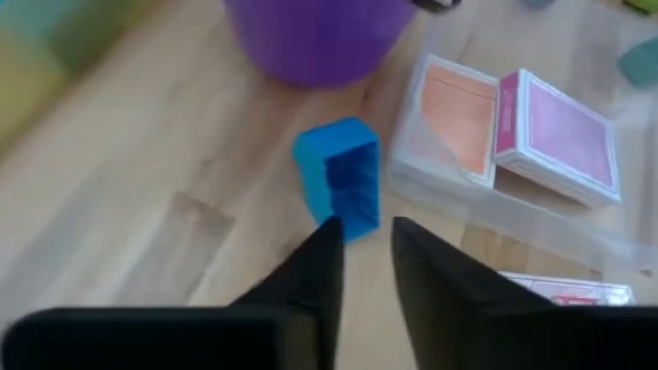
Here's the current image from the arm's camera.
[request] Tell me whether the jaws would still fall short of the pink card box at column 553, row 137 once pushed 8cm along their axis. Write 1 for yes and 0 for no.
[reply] 1
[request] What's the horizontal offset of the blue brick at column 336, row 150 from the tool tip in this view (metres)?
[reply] 0.011m left.
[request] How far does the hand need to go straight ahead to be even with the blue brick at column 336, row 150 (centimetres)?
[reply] 6.8cm.
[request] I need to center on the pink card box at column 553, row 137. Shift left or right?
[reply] Right.
